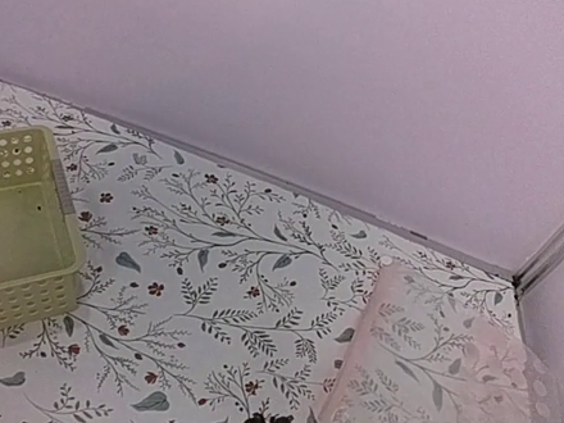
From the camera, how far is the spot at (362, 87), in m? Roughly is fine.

The z-distance from the camera to the spot at (362, 87) is 0.54 m.

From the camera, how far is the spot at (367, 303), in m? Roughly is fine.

The z-distance from the camera to the spot at (367, 303) is 0.52 m.

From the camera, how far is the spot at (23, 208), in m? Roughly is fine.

The z-distance from the camera to the spot at (23, 208) is 0.45 m.

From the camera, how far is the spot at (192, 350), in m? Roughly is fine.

The z-distance from the camera to the spot at (192, 350) is 0.41 m.

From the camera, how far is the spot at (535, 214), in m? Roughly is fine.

The z-distance from the camera to the spot at (535, 214) is 0.60 m.

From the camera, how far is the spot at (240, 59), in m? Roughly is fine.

The z-distance from the camera to the spot at (240, 59) is 0.54 m.

